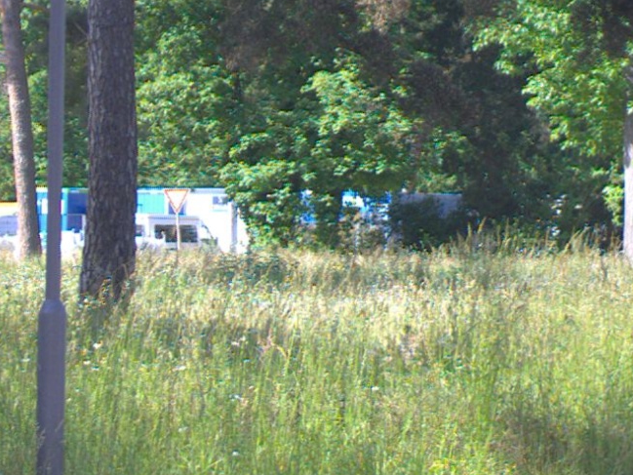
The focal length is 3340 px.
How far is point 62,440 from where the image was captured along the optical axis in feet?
43.0

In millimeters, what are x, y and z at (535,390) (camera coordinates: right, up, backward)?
(1031, -715, -15757)

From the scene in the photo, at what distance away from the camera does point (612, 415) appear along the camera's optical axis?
15.9 metres

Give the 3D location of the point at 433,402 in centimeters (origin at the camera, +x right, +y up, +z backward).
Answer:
(55, -76, -1556)

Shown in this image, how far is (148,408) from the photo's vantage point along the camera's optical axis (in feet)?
48.2

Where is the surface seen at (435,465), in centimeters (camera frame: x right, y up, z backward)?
(52, -99, -1456)

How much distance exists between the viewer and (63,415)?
517 inches

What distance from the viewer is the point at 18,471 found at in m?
13.0

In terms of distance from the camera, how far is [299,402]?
50.9 ft

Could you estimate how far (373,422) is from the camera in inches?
575

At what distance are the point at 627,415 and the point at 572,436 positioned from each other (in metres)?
0.46

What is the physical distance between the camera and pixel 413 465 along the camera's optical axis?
47.7ft

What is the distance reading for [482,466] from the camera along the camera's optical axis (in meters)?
14.7
